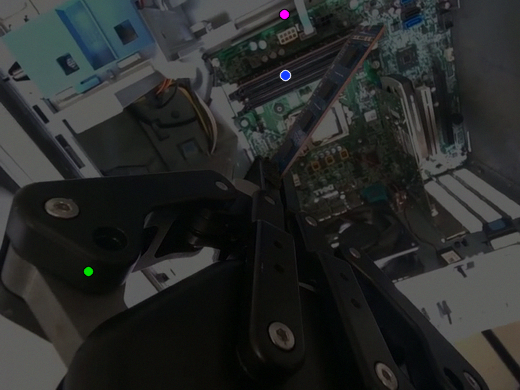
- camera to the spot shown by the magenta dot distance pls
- That's 13.1 inches.
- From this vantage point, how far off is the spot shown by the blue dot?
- About 13.6 inches from the camera.
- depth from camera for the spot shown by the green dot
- Roughly 2.5 inches.
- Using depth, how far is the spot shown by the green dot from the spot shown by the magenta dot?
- 13.5 inches or so.
